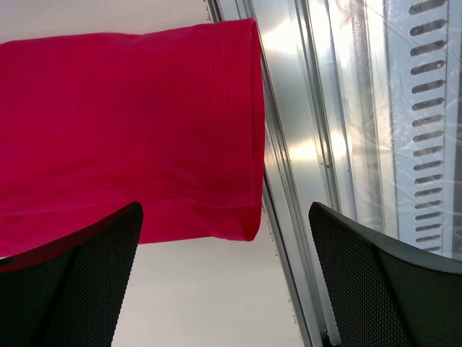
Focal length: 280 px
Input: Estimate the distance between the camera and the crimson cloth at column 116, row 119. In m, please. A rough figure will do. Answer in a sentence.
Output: I'd estimate 0.19 m.
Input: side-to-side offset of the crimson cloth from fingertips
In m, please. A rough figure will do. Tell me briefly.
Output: Roughly 0.07 m to the left for the crimson cloth.
